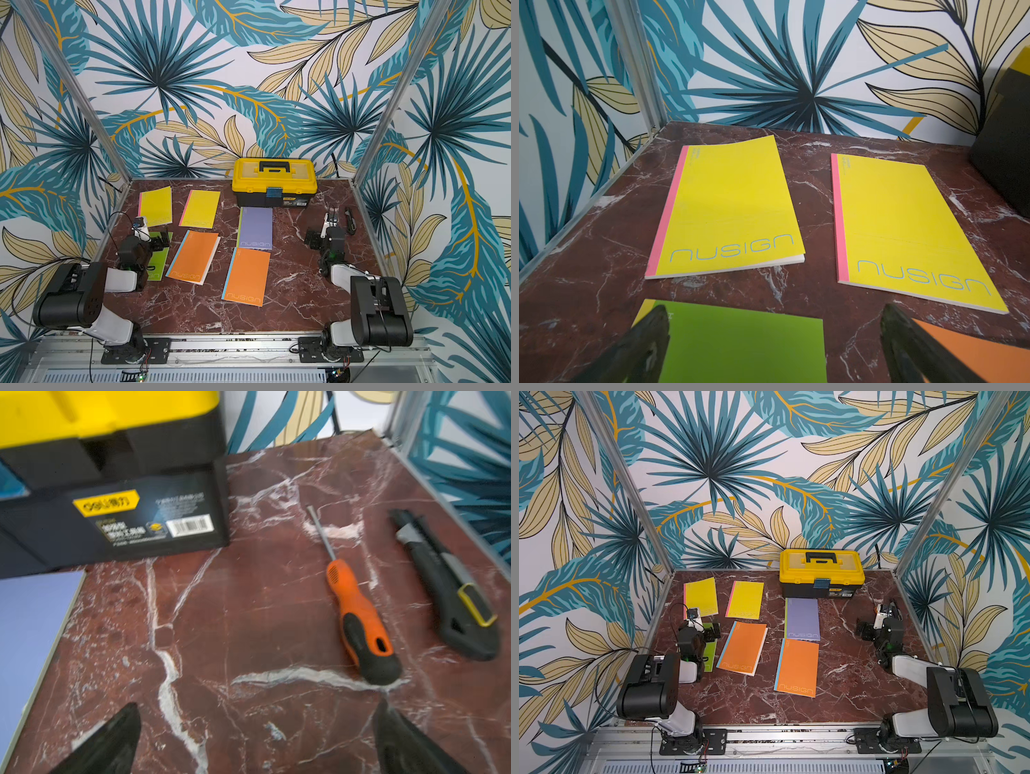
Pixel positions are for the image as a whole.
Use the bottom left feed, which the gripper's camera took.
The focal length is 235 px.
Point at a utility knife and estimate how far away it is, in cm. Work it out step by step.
Pixel: (448, 587)
Edge pixels: (420, 516), (483, 660)
Span in the image = sqrt((483 - 420)^2 + (660 - 516)^2) = 157 px
True span ≈ 13.8 cm
Distance from the camera = focal length * true span / span in the image = 235 * 13.8 / 157 = 20.7 cm
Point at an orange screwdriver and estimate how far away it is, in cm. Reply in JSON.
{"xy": [357, 613], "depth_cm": 17.5}
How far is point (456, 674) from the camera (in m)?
0.17
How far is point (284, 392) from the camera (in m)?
0.36
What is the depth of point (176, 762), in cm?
15.9
